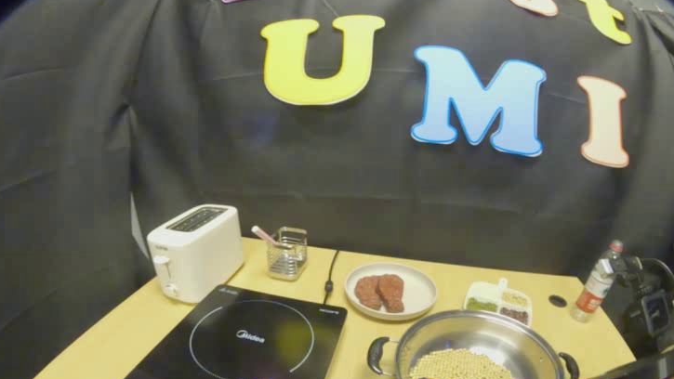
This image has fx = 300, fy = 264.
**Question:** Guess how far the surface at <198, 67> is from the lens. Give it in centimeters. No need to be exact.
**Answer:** 76

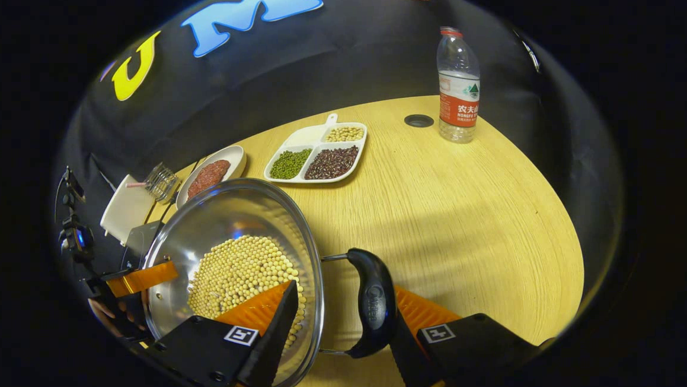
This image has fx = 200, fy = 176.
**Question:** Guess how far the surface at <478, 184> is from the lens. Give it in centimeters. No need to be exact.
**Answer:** 19

